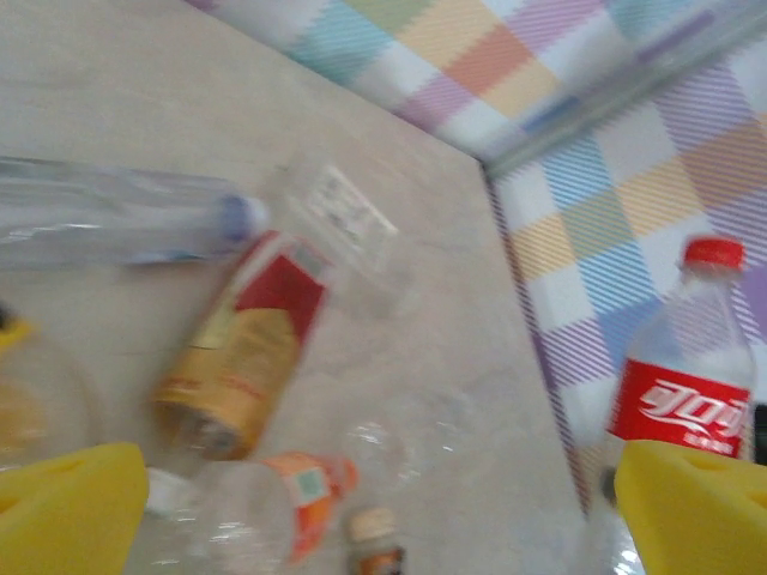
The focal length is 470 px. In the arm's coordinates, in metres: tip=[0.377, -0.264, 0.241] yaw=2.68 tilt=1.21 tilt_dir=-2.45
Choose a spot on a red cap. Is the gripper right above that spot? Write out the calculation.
Red cap: at (720, 250)
Going straight down, the gripper lands at: (43, 541)
Error right in the picture ~ 0.219 m
Error up in the picture ~ 0.139 m
Picture right, in the arm's axes = (cos(yaw), sin(yaw)) = (cos(2.68), sin(2.68)) = (-0.895, 0.445)
Picture up, in the arm's axes = (-sin(yaw), cos(yaw)) = (-0.445, -0.895)
Move = error right * picture right + error up * picture up = 0.219 * (-0.895, 0.445) + 0.139 * (-0.445, -0.895) = (-0.258, -0.027) m
New position = tip + move = (0.377, -0.264) + (-0.258, -0.027) = (0.119, -0.291) m
Length of the move = sqrt((-0.258)**2 + (-0.027)**2) = 0.259 m
Lined up (within 0.02 m)? 0.259 >= 0.02, so no
